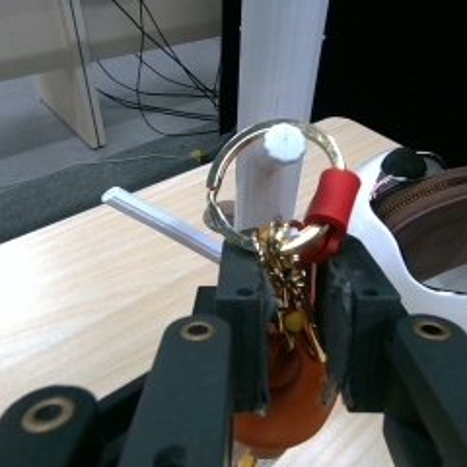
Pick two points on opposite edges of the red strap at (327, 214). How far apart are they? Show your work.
True size ≈ 2.4 cm
Opposite edges: (314, 262), (341, 170)
Apparent size = √((341 − 314)² + (262 − 170)²) = 96 px
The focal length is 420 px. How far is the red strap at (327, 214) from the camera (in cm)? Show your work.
Distance = focal length × true size / apparent size = 420 × 2.4 / 96 = 10.5 cm
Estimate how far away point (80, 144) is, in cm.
173.8
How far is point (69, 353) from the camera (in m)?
0.278
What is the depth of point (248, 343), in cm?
7.9
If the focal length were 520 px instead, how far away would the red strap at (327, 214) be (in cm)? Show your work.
Distance = focal length × true size / apparent size = 520 × 2.4 / 96 = 13.0 cm
